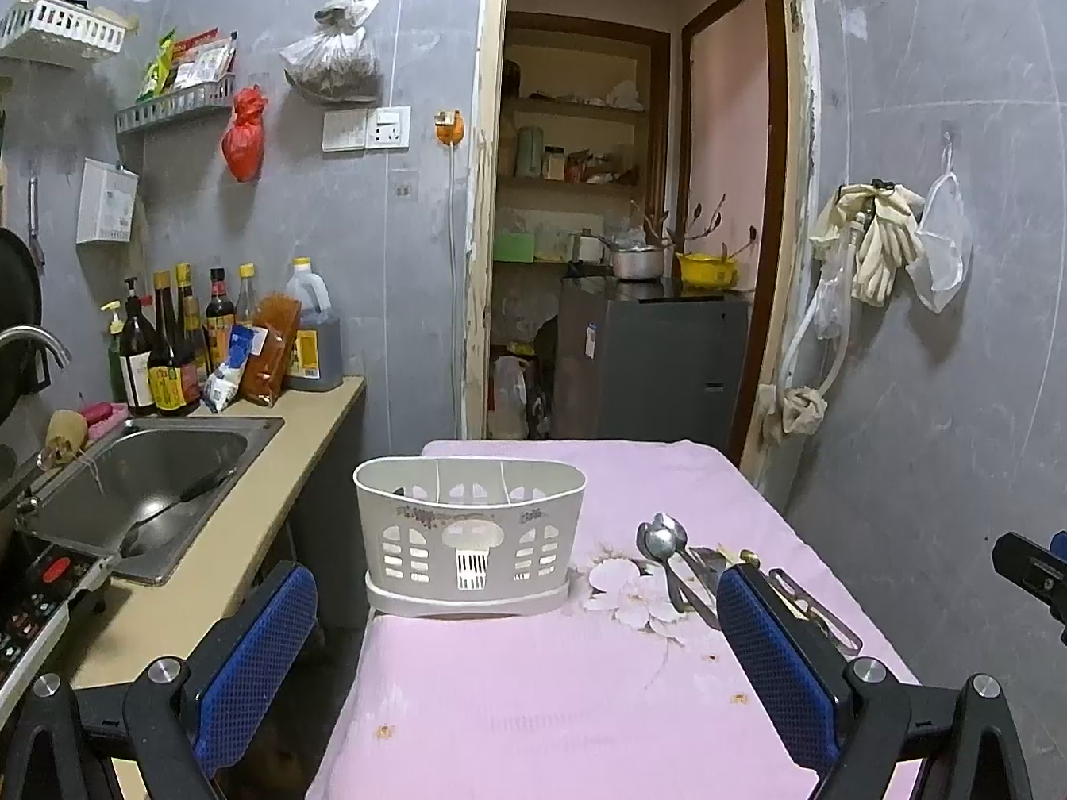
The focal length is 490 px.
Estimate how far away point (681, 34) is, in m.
1.609
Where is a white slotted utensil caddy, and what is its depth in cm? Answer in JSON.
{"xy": [460, 535], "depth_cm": 36.9}
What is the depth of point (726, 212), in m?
1.535
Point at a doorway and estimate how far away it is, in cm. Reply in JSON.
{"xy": [778, 173], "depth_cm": 93.3}
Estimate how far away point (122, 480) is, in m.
0.648
